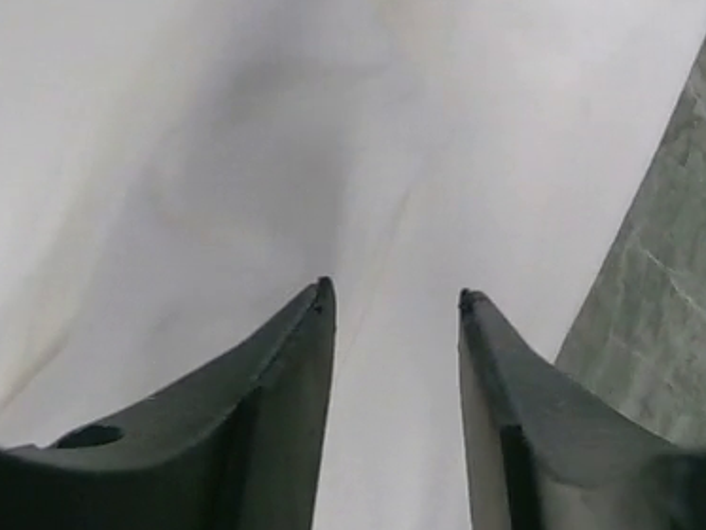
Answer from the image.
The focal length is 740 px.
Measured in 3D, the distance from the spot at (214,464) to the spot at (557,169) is 7.9 in.
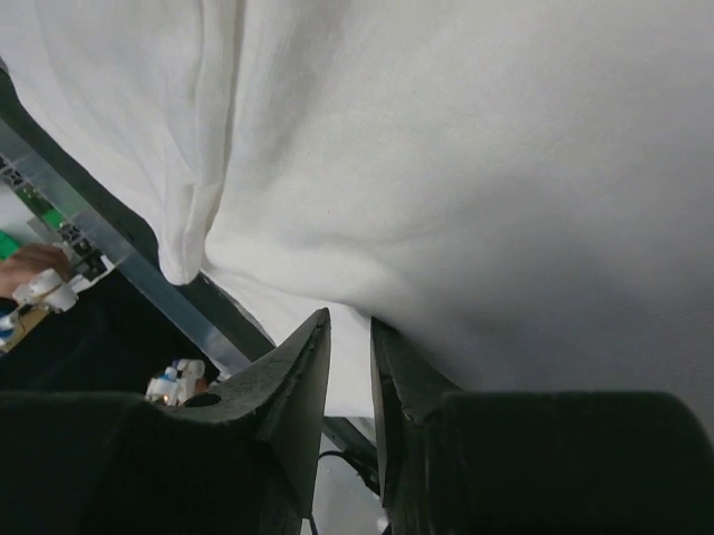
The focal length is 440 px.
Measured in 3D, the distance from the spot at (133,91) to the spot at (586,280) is 5.7 in.
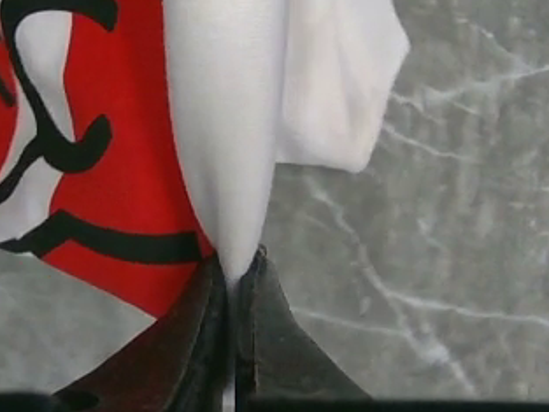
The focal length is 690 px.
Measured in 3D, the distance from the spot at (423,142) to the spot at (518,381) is 6.4 in.
